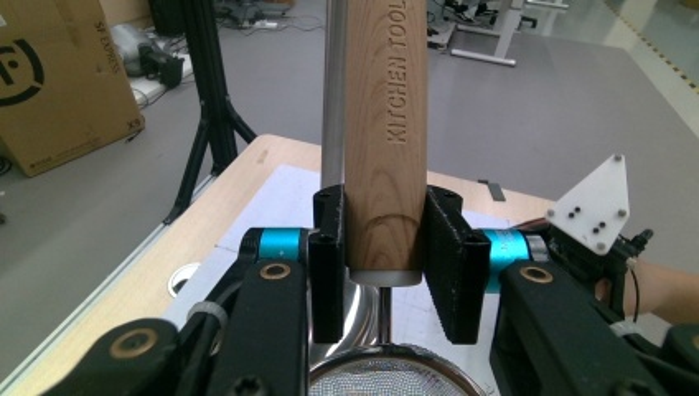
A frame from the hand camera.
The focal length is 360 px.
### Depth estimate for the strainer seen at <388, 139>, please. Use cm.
Somewhere near 8.5 centimetres.

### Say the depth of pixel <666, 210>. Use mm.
1585 millimetres, roughly.

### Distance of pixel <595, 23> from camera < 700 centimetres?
yes

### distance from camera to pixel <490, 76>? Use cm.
Roughly 255.8 centimetres.

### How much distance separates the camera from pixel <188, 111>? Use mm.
1909 millimetres or so.

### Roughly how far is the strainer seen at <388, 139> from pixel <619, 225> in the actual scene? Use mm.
It's about 288 millimetres.

